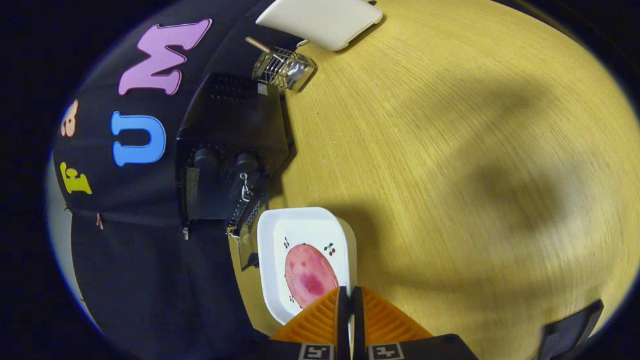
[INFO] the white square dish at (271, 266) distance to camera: 24.0 cm
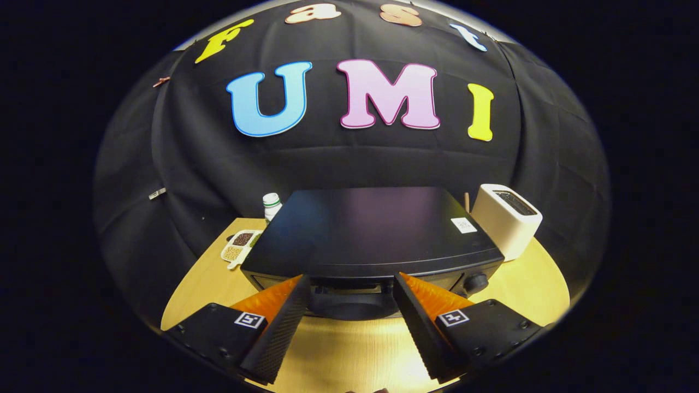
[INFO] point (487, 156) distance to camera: 64.2 cm
